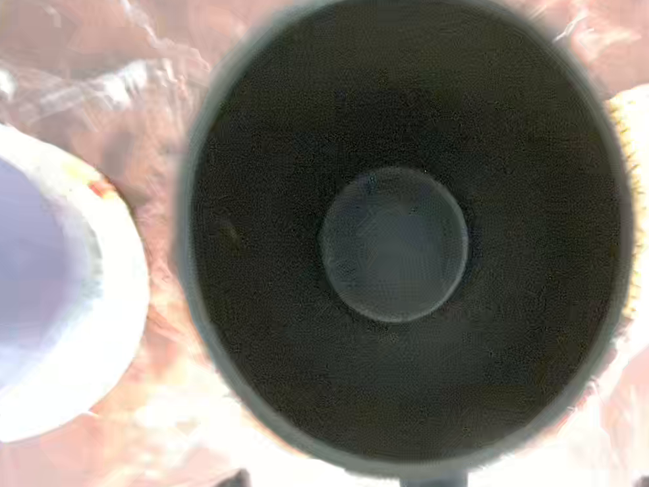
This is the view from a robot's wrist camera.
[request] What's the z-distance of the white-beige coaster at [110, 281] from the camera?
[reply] 19.1 centimetres
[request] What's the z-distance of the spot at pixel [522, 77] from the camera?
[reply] 9.1 centimetres
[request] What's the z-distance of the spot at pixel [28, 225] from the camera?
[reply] 15.2 centimetres
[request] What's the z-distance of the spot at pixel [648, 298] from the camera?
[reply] 17.1 centimetres
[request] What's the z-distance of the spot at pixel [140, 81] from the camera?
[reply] 20.3 centimetres
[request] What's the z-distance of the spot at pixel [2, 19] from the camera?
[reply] 20.9 centimetres
